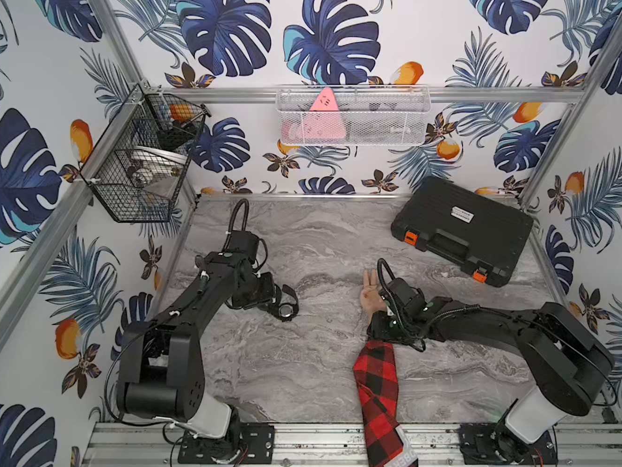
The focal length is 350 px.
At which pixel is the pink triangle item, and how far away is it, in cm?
(325, 116), 93.8 cm
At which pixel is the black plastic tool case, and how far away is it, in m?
(480, 232), 1.088 m
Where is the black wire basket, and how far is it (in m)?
(134, 171), 0.853 m
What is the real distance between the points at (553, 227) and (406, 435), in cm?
79.4
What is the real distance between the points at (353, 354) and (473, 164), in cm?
74.6
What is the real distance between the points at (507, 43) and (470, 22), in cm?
12.0
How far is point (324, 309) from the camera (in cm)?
97.4
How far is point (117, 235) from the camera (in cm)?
79.8
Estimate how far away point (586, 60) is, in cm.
90.0
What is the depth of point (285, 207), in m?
1.221
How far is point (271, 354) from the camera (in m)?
0.889
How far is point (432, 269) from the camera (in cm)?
105.1
